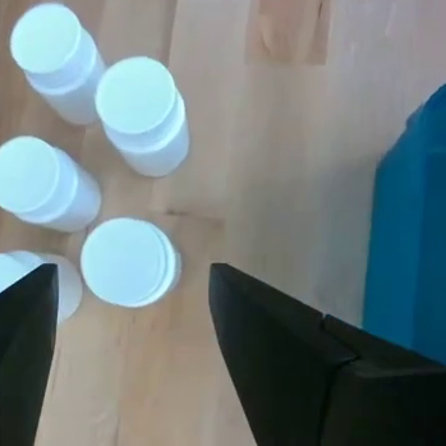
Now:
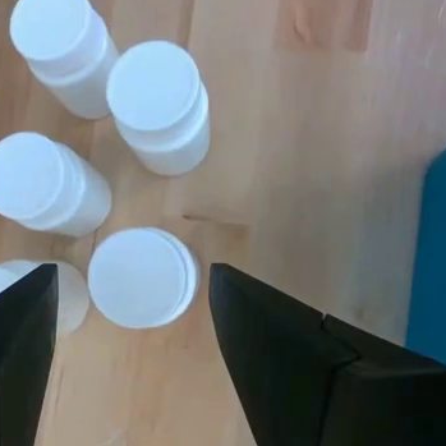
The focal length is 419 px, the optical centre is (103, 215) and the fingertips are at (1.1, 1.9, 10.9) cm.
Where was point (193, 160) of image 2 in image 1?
[174, 161]
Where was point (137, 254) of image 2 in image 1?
[124, 240]
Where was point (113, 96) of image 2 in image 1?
[101, 104]
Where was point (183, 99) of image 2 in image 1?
[162, 107]
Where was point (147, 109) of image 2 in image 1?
[132, 114]
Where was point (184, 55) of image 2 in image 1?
[163, 70]
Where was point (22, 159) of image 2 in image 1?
[23, 159]
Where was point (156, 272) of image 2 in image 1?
[141, 255]
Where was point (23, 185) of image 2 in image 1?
[23, 183]
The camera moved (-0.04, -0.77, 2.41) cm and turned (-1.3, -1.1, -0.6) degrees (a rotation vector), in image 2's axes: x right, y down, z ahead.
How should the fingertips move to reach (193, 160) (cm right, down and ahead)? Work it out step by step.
Same point in image 1: (174, 161)
Lens distortion: small
Without the rotation = (174, 161) rotated by (1.3, 1.1, 0.6) degrees = (183, 152)
Parallax in x = 183 - 193 = -10 px
Pixels from centre = 183 - 103 = 80 px
Depth = (focal length · move right - pixels from centre · move ahead) / parallax = (419 · (-0.04) - 80 · 2.41) / (-10) = (-16.76 - 192.8) / (-10) = -209.56 / (-10) = 21.0 cm
Right of the camera = (x - centre x) · depth / focal length = (193 - 103) · 21.0 / 419 = 4.5 cm
Down from the camera = (y - centre y) · depth / focal length = (160 - 215) · 21.0 / 419 = -2.8 cm
From the fingertips = (right, down, depth) - fingertips = (4.5, -2.8, 21.0) - (1.1, 1.9, 10.9) = (3.4, -4.7, 10.1) cm
Is that point where the fingertips would close? no
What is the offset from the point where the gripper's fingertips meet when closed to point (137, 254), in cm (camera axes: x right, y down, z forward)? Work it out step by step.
Same point in image 1: (124, 240)
Lens distortion: small
Without the rotation = (124, 240) rotated by (1.3, 1.1, 0.6) degrees = (132, 231)
Parallax in y = 231 - 254 = -23 px
Pixels from centre = 231 - 215 = 16 px
Depth = (focal length · move down - pixels from centre · move ahead) / parallax = (419 · (-0.77) - 16 · 2.41) / (-23) = (-322.63 - 38.56) / (-23) = -361.19 / (-23) = 15.7 cm
Right of the camera = (x - centre x) · depth / focal length = (137 - 103) · 15.7 / 419 = 1.3 cm
Down from the camera = (y - centre y) · depth / focal length = (254 - 215) · 15.7 / 419 = 1.5 cm
From the fingertips = (right, down, depth) - fingertips = (1.3, 1.5, 15.7) - (1.1, 1.9, 10.9) = (0.2, -0.4, 4.8) cm
Is that point where the fingertips would close? no
